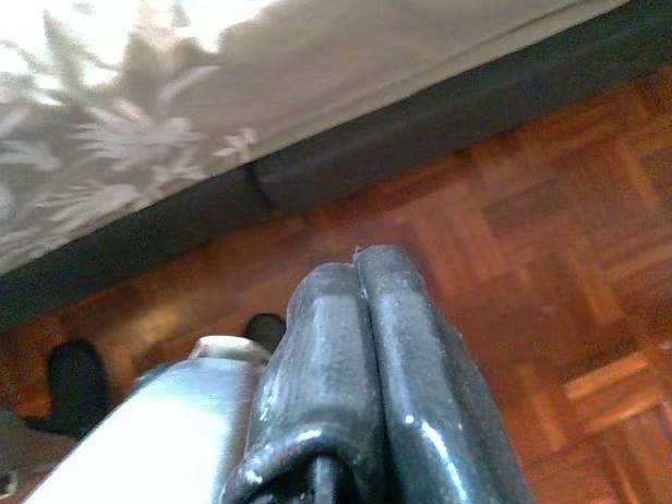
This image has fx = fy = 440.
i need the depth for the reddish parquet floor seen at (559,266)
0.691 m

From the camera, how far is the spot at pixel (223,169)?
0.432 m

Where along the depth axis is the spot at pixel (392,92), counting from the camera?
0.411 m

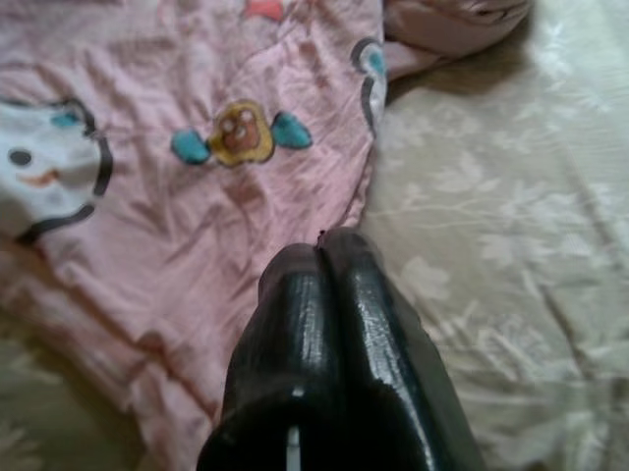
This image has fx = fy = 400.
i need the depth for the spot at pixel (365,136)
0.362 m

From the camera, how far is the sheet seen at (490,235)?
0.362 m

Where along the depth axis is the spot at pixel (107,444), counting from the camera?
0.263 m

